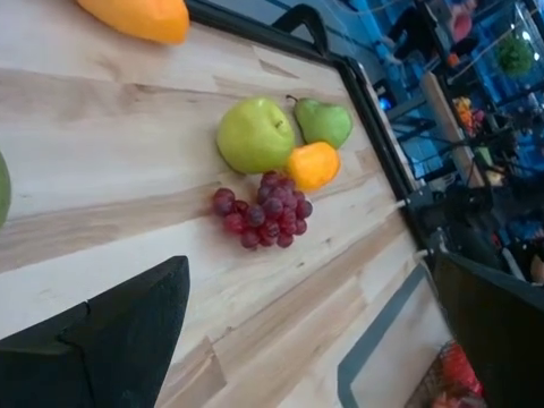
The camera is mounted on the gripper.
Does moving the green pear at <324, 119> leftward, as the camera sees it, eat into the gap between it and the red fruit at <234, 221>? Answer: yes
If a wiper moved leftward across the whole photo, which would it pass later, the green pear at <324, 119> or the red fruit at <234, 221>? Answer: the red fruit
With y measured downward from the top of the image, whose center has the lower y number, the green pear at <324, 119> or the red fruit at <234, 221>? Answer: the green pear
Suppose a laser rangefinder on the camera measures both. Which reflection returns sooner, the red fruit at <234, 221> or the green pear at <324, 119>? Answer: the red fruit
